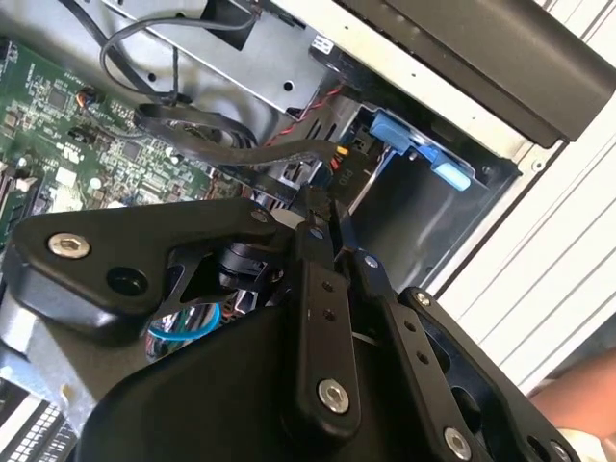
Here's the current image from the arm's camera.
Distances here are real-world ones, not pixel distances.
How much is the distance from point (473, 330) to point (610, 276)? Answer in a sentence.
Going straight from point (473, 330) to point (610, 276) covers 14.0 centimetres.

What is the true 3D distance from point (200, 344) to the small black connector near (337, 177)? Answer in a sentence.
From point (200, 344) to the small black connector near (337, 177) it is 9.9 centimetres.

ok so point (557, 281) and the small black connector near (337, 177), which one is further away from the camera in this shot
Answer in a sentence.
Comparing how far point (557, 281) and the small black connector near (337, 177) are from the camera, the farther is point (557, 281).

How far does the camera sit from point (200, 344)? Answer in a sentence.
In this image, the depth of point (200, 344) is roughly 7.1 centimetres.

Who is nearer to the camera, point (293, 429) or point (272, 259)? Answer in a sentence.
When point (293, 429) and point (272, 259) are compared by distance to the camera, the closer is point (293, 429).

